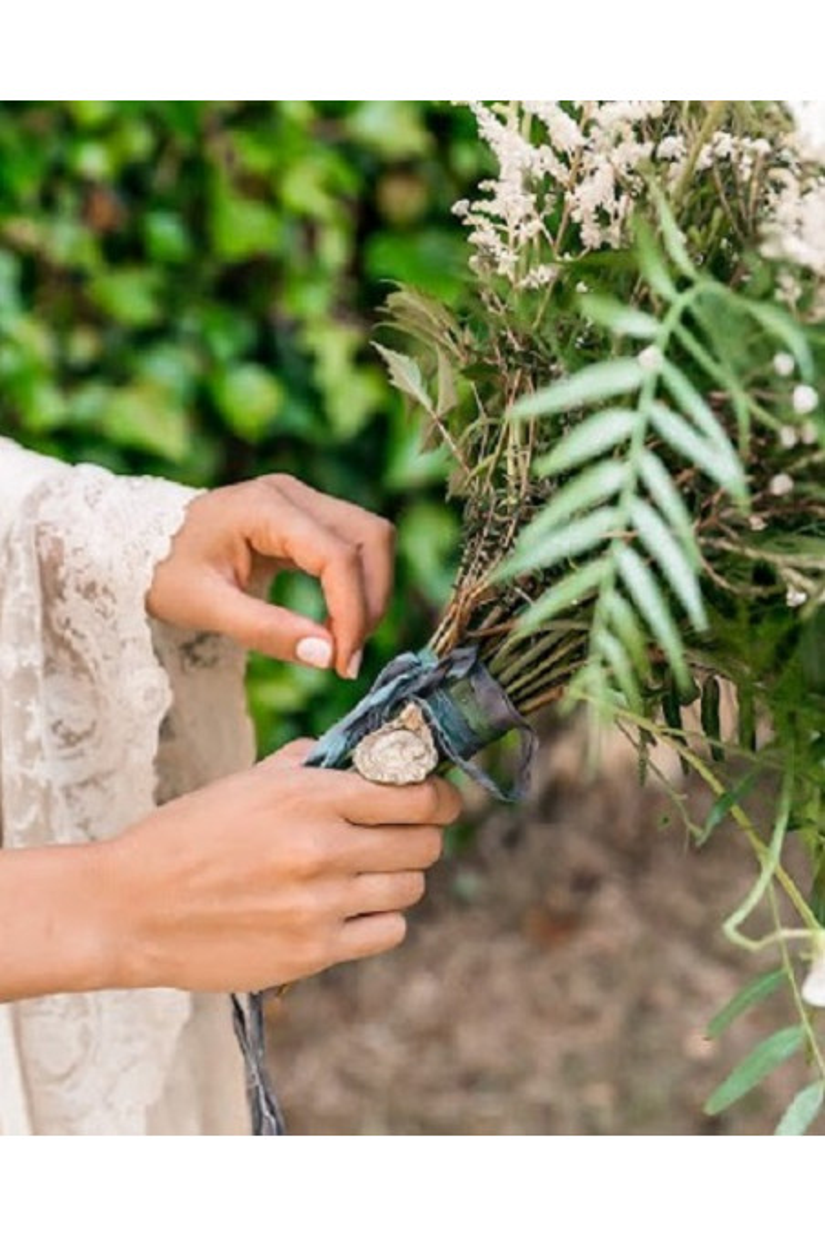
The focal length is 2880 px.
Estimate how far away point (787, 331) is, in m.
0.769
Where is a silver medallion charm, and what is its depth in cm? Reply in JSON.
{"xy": [398, 751], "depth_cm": 92.3}
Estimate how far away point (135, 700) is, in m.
1.101
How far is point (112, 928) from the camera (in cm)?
95.6
